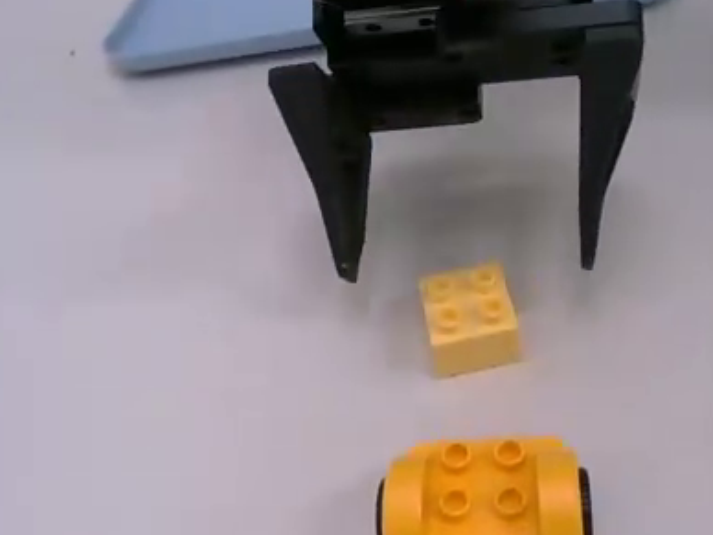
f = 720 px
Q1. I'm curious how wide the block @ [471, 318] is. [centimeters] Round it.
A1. 3 cm

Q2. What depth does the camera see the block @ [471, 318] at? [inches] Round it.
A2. 10 in

